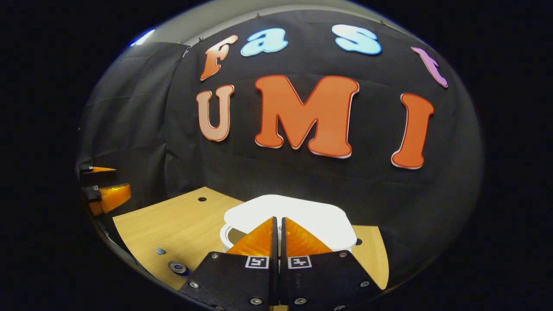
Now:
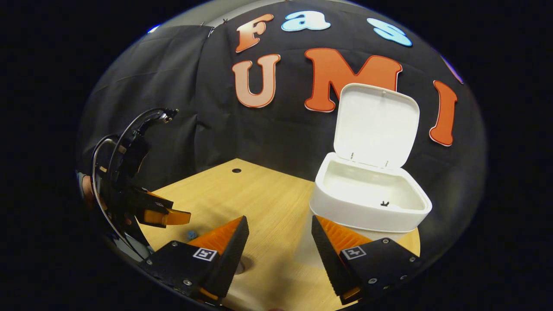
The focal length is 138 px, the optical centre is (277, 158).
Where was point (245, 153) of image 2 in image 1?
[211, 182]
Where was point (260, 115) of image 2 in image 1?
[219, 149]
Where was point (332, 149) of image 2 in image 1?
[283, 184]
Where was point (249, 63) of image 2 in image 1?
[209, 93]
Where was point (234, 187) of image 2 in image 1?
[197, 215]
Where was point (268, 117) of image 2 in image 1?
[226, 151]
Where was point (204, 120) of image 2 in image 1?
[173, 149]
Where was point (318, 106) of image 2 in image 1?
[267, 142]
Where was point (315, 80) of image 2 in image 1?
[263, 113]
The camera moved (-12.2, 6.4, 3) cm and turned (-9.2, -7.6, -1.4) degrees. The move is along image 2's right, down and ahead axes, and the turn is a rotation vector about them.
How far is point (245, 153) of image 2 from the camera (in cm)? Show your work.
Match in image 1: (211, 182)
Lens distortion: too large to triangulate
Depth by eye ≈ 81.5 cm
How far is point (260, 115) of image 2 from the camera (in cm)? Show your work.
Match in image 1: (219, 149)
Lens distortion: too large to triangulate
Depth by eye ≈ 64.3 cm
